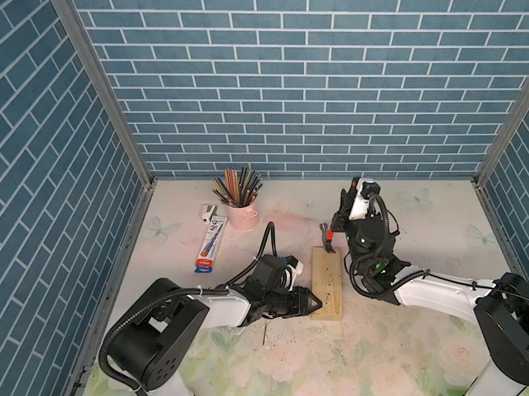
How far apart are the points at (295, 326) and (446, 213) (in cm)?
62.3
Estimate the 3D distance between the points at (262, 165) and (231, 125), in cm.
19.1
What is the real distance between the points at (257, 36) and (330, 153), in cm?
44.1
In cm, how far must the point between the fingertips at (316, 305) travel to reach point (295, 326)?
7.5
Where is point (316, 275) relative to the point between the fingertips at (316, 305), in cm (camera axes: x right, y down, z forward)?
0.2, -6.8, 5.1
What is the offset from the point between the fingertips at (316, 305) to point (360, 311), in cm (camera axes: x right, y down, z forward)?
11.7, 2.3, 2.6
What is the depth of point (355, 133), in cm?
112.7
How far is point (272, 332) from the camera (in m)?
0.891
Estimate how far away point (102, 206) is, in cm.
99.5
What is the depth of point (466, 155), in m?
1.207
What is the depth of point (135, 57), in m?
0.931
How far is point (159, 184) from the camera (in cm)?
123.1
